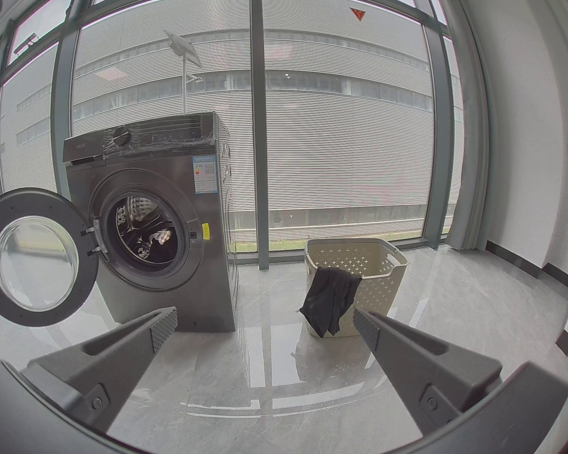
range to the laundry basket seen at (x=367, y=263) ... 0.886 m
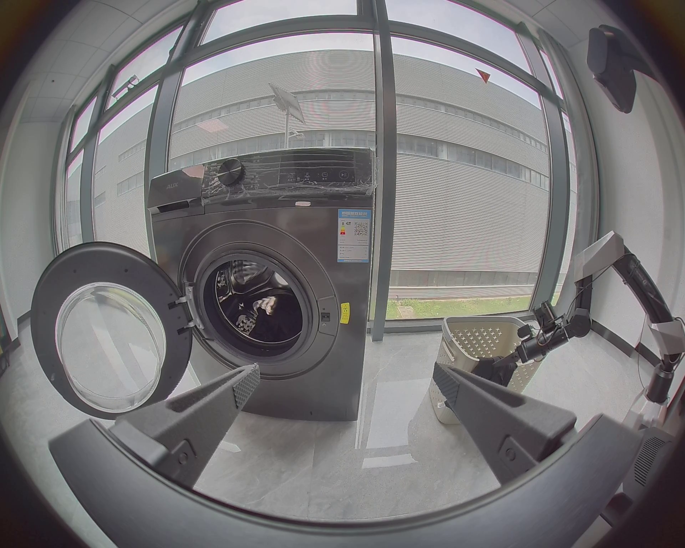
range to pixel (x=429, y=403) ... 0.627 m
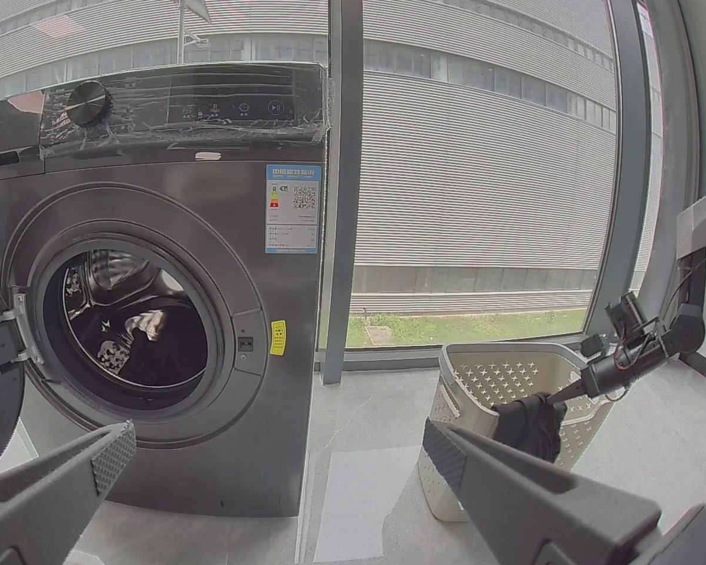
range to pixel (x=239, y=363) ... 0.424 m
